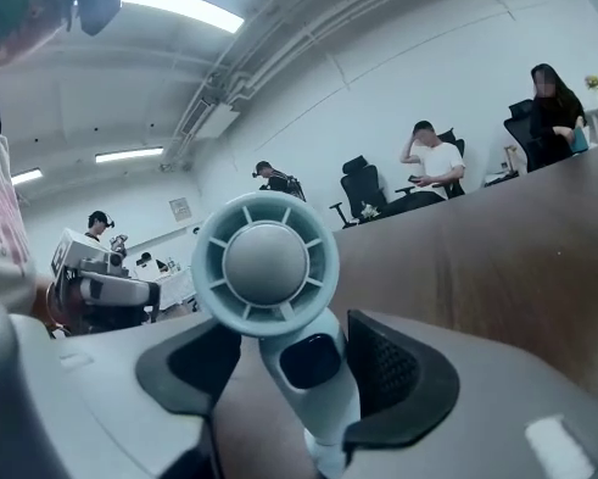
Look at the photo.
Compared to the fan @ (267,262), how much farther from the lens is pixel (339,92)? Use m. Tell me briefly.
Pixel (339,92) is 1.90 meters farther back.
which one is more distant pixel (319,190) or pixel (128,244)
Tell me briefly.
Pixel (128,244) is the farther one.
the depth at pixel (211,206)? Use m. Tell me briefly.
Close to 4.52 meters.
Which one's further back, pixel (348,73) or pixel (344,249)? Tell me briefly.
Probably pixel (348,73).
